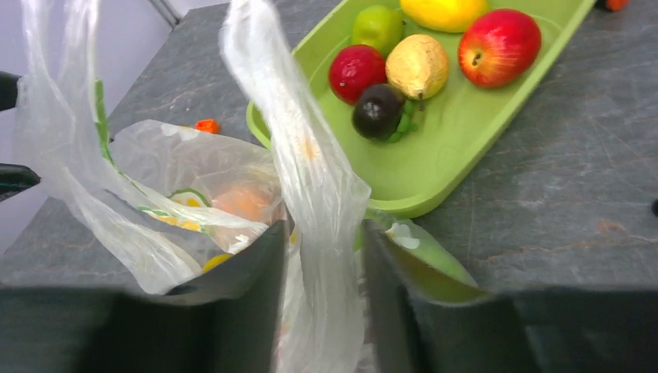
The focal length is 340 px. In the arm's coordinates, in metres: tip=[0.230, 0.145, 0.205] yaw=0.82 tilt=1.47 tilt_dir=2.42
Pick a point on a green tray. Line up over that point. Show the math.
Green tray: pixel (414, 169)
Going straight down, the gripper lands at: (324, 226)
Gap right in the picture ~ 0.031 m
Gap up in the picture ~ 0.152 m
Picture right, in the arm's axes = (cos(yaw), sin(yaw)) = (cos(0.82), sin(0.82)) = (0.682, 0.731)
Picture up, in the arm's axes = (-sin(yaw), cos(yaw)) = (-0.731, 0.682)
Move = gap right * picture right + gap up * picture up = 0.031 * (0.682, 0.731) + 0.152 * (-0.731, 0.682) = (-0.090, 0.126) m
New position = tip + move = (0.230, 0.145) + (-0.090, 0.126) = (0.140, 0.271) m
Distance to move = sqrt((-0.090)**2 + 0.126**2) = 0.155 m
Lined up before moving (within 0.02 m)? 0.155 >= 0.02, so no
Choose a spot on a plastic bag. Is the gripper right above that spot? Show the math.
Plastic bag: pixel (74, 163)
Going straight down, the gripper lands at: (324, 226)
Gap right in the picture ~ -0.144 m
Gap up in the picture ~ 0.050 m
Picture right, in the arm's axes = (cos(yaw), sin(yaw)) = (cos(0.82), sin(0.82)) = (0.682, 0.731)
Picture up, in the arm's axes = (-sin(yaw), cos(yaw)) = (-0.731, 0.682)
Move = gap right * picture right + gap up * picture up = -0.144 * (0.682, 0.731) + 0.050 * (-0.731, 0.682) = (-0.135, -0.071) m
New position = tip + move = (0.230, 0.145) + (-0.135, -0.071) = (0.095, 0.074) m
Distance to move = sqrt((-0.135)**2 + (-0.071)**2) = 0.153 m
Lined up (within 0.02 m)? 0.153 >= 0.02, so no
